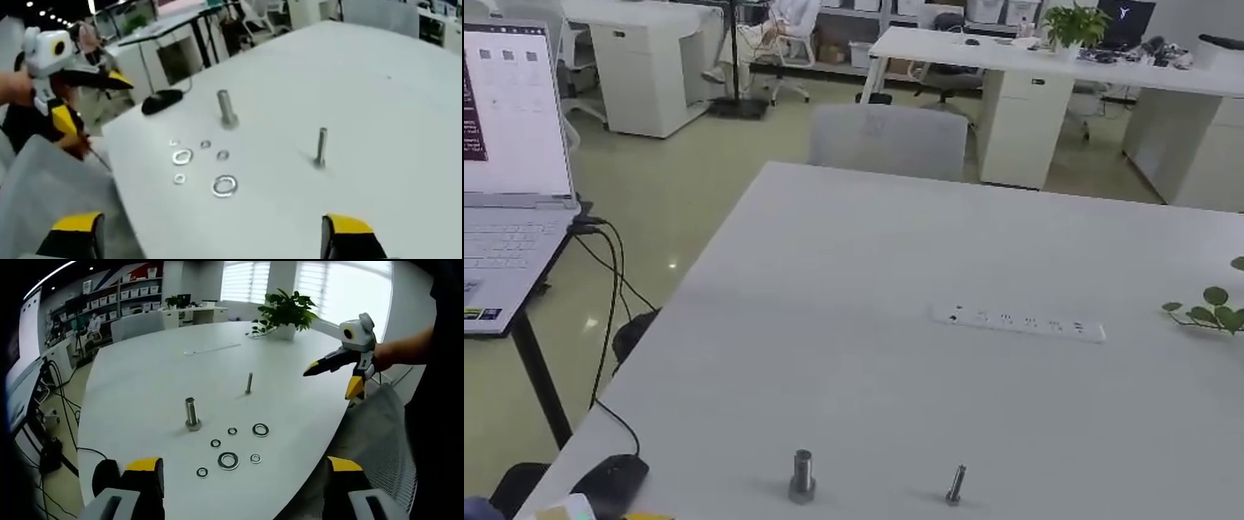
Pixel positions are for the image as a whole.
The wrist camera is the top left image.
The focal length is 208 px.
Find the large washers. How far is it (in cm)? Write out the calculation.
Location: (225, 185)
Opposite edges: (212, 186), (237, 186)
Span in the image = 237 - 212 = 25 px
Real span ~ 3.3 cm
Depth = focal length * real span / span in the image = 208 * 3.3 / 25 = 27.5 cm
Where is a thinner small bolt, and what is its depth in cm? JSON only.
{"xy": [321, 146], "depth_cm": 22.8}
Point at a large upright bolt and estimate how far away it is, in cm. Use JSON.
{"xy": [227, 107], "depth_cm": 34.6}
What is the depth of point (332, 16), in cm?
280.7
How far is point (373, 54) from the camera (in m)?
0.451
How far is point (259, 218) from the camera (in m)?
0.215
